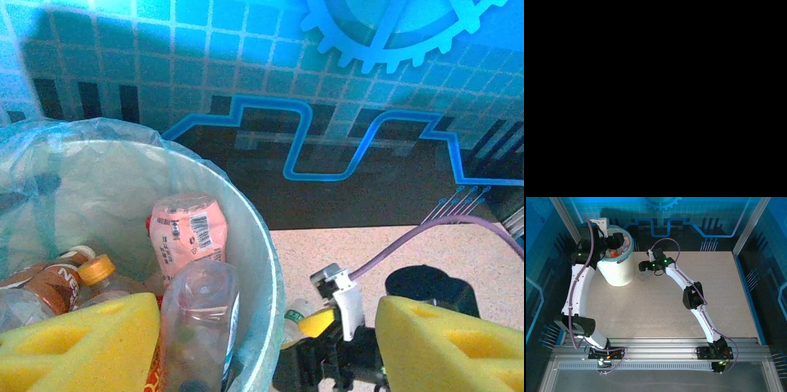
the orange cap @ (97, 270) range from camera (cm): 29.8
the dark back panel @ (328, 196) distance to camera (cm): 60.0
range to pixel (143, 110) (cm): 39.6
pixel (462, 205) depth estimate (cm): 72.1
